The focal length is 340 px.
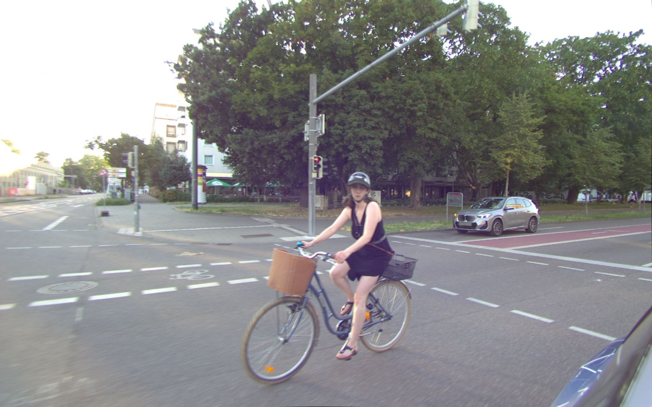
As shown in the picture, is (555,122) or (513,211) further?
(555,122)

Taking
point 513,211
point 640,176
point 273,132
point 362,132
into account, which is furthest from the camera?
point 640,176

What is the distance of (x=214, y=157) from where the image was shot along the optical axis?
170ft

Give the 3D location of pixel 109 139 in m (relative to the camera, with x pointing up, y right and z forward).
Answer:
(6.96, -25.36, 40.38)

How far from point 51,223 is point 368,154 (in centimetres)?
1601

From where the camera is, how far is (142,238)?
12.3 m

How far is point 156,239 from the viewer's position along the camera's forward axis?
39.4ft

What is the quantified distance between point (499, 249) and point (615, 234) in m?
7.47

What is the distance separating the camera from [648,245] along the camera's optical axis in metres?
10.4

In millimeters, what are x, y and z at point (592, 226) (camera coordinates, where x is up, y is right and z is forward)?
(-1318, 13693, 17038)

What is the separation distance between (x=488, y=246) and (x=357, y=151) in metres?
8.51

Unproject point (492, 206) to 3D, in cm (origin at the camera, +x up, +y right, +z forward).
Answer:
(-29, 804, 1586)

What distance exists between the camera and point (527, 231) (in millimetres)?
14656

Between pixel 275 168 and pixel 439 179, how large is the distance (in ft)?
191

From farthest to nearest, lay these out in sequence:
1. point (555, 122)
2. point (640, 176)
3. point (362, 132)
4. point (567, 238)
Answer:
point (640, 176)
point (555, 122)
point (362, 132)
point (567, 238)

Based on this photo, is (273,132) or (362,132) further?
(273,132)

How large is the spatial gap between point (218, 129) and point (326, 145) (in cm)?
633

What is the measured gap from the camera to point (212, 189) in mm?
50903

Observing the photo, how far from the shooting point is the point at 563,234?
44.3 feet

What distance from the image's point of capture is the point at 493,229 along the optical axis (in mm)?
13606

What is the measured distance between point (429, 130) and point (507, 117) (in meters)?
5.76

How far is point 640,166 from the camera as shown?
32.1m
